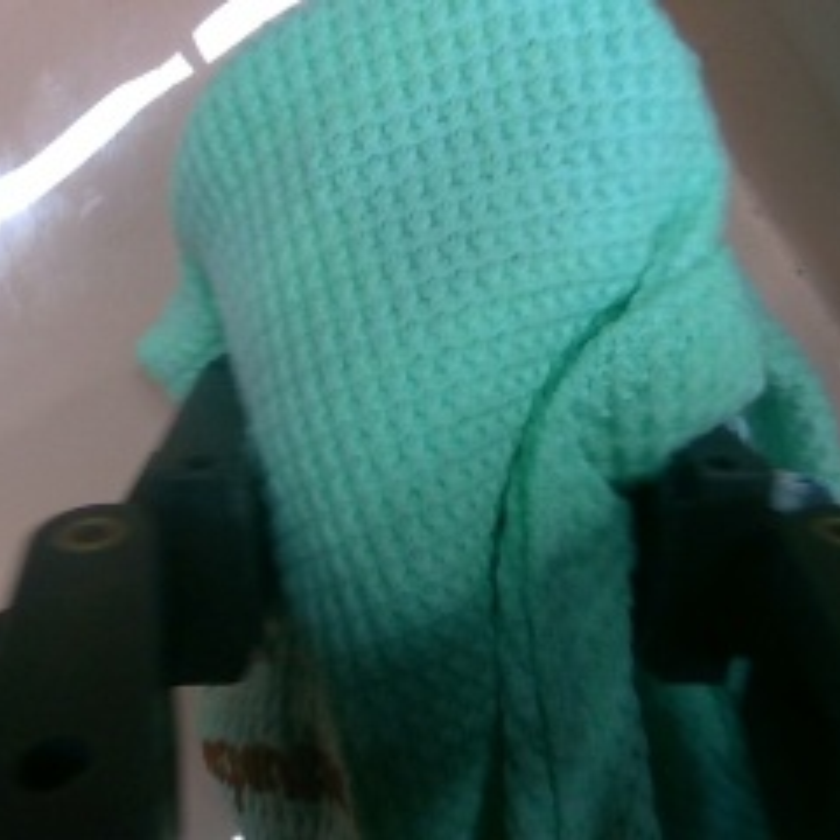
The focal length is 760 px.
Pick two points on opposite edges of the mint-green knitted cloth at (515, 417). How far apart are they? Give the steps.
Actual size ≈ 7.1 cm
Opposite edges: (251, 421), (828, 414)
Size in the image = √((828 − 251)² + (421 − 414)²) = 577 px
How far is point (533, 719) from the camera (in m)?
0.08
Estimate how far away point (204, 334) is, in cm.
9.6
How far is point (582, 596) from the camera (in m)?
0.08
